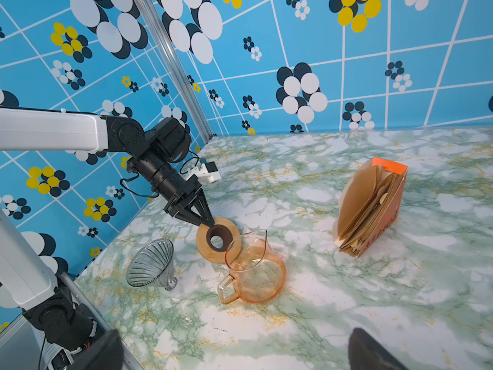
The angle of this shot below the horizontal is 34 degrees.
